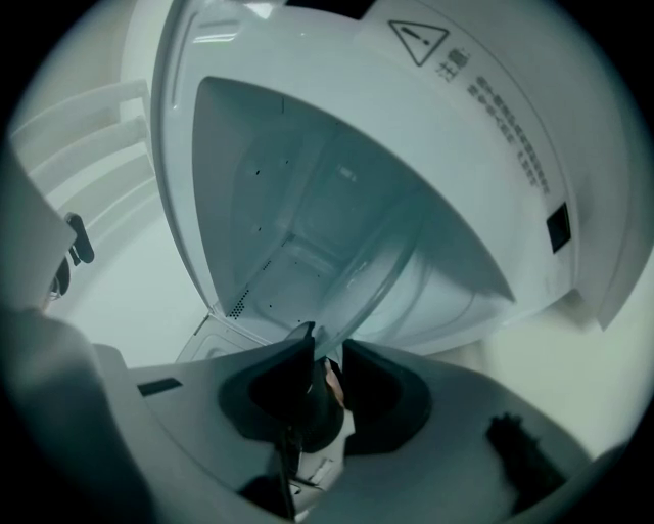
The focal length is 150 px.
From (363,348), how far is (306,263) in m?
0.309

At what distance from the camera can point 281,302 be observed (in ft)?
0.948

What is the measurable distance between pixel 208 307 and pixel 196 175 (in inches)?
8.54

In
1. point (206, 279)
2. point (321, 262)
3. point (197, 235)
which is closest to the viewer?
point (197, 235)

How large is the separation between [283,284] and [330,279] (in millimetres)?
121

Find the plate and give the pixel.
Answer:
(384, 271)

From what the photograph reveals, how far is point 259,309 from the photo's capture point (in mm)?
254

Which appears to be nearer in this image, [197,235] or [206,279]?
[197,235]

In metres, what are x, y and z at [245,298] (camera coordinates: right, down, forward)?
(-0.145, 0.059, 0.250)

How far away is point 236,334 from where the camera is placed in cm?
21.7

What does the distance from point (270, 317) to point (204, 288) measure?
137mm

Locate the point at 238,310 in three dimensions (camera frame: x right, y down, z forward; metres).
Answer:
(-0.153, 0.079, 0.237)

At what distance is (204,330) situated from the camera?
19.5 cm

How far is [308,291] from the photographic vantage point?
13.27 inches

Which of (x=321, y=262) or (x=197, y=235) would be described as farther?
(x=321, y=262)

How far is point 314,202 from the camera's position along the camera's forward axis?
30.7 centimetres

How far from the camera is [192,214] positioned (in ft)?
0.218

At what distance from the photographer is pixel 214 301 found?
0.171 metres
